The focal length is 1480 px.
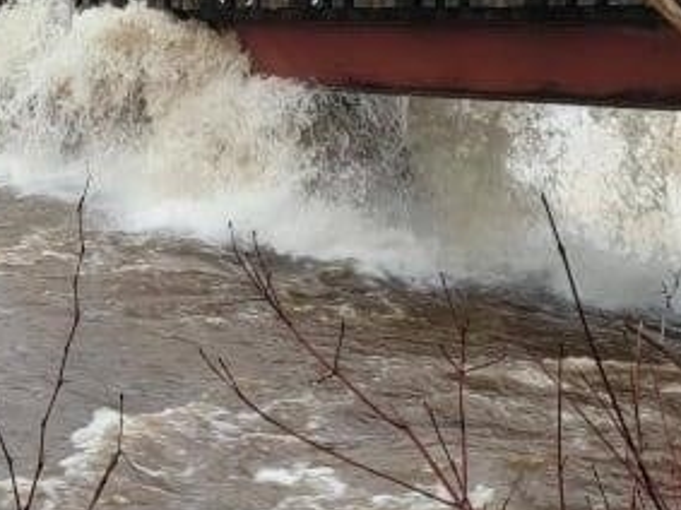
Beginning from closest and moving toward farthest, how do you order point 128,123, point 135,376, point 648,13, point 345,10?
point 135,376 → point 648,13 → point 345,10 → point 128,123

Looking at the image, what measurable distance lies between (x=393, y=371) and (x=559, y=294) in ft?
10.9

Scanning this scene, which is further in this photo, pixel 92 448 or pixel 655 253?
pixel 655 253

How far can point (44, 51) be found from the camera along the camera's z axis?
52.0 feet

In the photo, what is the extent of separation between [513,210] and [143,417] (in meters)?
6.57

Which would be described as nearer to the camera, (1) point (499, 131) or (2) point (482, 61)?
(2) point (482, 61)

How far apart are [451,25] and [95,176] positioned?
4980mm

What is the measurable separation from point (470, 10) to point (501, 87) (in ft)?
2.11

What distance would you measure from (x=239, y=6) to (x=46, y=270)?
146 inches

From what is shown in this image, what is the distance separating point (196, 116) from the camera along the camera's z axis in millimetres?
14238

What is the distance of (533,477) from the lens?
6.74m

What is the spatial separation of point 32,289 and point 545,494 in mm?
5260

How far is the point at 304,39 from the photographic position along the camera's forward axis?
13.4m

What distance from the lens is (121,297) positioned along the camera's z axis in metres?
10.5

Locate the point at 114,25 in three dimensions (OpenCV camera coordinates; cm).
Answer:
(-230, -234, 1488)

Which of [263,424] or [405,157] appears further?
[405,157]

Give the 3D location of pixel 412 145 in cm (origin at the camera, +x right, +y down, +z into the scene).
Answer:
(67, -103, 1402)

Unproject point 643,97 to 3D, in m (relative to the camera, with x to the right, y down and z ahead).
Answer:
(2.11, -1.11, 10.67)

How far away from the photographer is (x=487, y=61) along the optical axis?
1166cm

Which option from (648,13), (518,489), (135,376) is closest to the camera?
(518,489)

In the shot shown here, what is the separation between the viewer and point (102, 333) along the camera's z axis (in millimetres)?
9336

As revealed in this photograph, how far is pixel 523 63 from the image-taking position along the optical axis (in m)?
11.4

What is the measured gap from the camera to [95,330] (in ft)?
30.8
